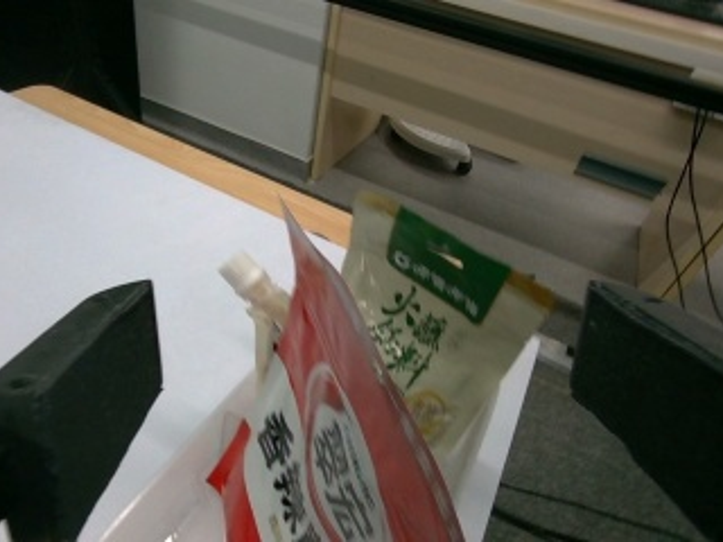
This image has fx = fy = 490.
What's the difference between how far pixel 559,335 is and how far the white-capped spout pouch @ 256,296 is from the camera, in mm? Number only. 1163
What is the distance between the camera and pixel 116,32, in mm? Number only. 1443
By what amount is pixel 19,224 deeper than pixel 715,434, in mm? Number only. 389
